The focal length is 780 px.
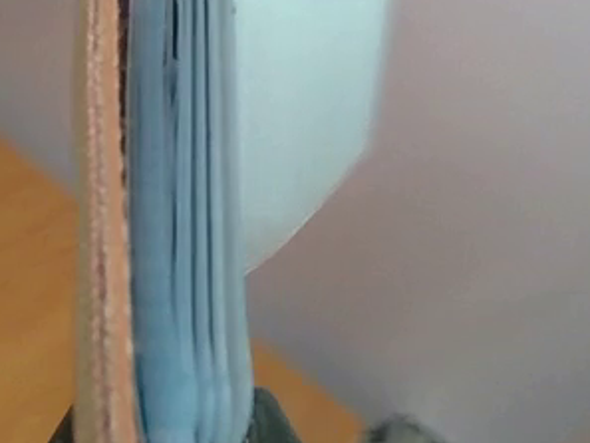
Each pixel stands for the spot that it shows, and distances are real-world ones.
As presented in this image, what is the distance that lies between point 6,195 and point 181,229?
28.82 inches

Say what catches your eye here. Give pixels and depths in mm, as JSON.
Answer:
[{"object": "holder", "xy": [155, 283], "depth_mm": 74}]

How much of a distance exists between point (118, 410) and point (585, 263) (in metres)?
0.75

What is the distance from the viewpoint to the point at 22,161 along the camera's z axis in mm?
819

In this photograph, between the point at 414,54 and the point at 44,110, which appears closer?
the point at 414,54

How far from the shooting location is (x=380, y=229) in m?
0.80

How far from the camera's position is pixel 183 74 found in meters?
0.08

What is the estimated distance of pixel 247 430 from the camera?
0.261ft

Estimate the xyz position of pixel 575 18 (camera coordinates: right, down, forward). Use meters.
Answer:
(0.239, -0.176, 0.703)

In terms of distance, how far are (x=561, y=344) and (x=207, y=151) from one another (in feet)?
2.54

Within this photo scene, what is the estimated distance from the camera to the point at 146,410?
0.226ft

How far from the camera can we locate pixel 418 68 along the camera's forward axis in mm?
742

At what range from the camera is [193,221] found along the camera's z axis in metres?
0.08

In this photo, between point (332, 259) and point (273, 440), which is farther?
point (332, 259)

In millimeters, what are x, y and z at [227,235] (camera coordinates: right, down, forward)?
(-7, 1, 78)

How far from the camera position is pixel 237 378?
0.242 feet

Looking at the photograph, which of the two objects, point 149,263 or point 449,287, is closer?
point 149,263

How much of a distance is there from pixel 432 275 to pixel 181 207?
740 mm
